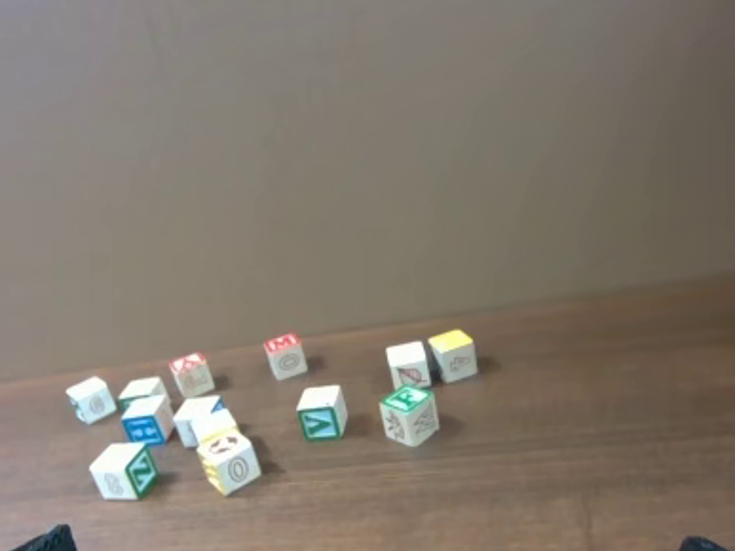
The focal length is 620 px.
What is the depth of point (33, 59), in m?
0.547
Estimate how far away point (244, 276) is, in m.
0.629
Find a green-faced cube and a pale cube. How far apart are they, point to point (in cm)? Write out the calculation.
Green-faced cube: pixel (124, 466), depth ≈ 43.5 cm
Pale cube: pixel (225, 453), depth ≈ 42.7 cm
Difference in the image plane ≈ 7.4 cm
Depth difference = 43.5 - 42.7 = 0.8 cm
Distance = sqrt(difference in the image plane^2 + depth difference^2) = sqrt(7.4^2 + 0.8^2) = 7.4 cm
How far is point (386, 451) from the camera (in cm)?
44.1
